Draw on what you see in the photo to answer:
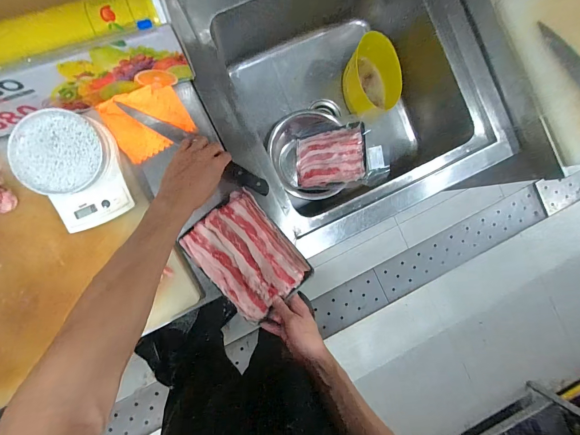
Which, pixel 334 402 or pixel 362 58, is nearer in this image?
pixel 334 402

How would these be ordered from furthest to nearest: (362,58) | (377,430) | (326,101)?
(326,101) → (362,58) → (377,430)

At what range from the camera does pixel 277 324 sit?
55.1 cm

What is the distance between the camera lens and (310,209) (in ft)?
2.90

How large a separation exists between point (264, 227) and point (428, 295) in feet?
4.12

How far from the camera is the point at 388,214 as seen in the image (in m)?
0.67

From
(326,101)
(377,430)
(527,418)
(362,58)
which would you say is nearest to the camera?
(377,430)

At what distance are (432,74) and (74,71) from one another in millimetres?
796

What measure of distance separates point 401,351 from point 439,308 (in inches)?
11.81

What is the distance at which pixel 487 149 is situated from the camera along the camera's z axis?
69.6 centimetres

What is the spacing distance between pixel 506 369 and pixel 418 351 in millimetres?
469

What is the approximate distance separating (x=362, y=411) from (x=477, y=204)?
1393mm

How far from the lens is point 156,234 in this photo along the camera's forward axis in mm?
375

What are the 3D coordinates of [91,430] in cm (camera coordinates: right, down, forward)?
(-17.1, 18.4, 25.1)

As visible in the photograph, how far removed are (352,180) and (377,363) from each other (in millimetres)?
1029

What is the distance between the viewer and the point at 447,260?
1.49 m

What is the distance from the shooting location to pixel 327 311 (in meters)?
1.39

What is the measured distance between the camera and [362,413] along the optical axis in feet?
1.43

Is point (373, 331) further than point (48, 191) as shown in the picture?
Yes

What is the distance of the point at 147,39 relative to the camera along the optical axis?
1.393 feet

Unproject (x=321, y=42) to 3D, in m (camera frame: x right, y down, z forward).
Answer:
(0.097, -0.546, 0.905)

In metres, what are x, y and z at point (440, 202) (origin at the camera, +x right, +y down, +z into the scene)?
(0.745, -0.075, 1.444)

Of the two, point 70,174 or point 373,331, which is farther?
point 373,331
